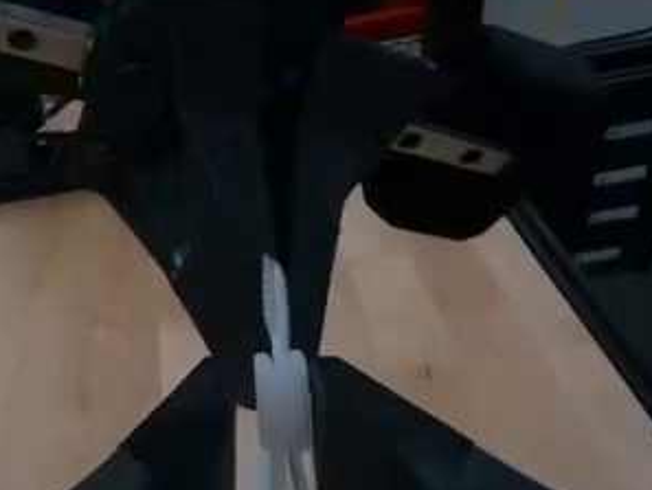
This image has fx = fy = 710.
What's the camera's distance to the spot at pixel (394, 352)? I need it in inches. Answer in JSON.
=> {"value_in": 16.6}
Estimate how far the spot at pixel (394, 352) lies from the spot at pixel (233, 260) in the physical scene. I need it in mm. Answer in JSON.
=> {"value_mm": 297}
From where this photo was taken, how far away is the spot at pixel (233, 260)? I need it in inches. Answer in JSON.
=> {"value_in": 5.3}
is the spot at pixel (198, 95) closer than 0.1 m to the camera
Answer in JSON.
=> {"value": false}
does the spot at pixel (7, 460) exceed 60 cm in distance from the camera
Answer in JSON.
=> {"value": false}
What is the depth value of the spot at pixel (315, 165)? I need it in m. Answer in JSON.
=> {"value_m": 0.151}
